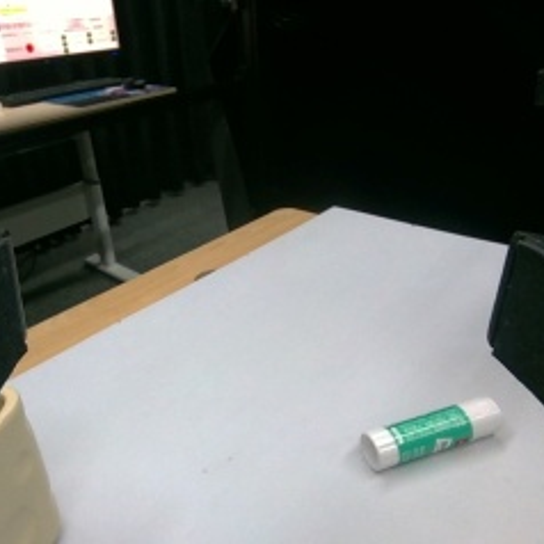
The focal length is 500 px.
[INFO] the glue stick depth value: 33 centimeters.
[INFO] the glue stick physical width: 3 centimeters.
[INFO] real length of the glue stick: 10 centimeters.
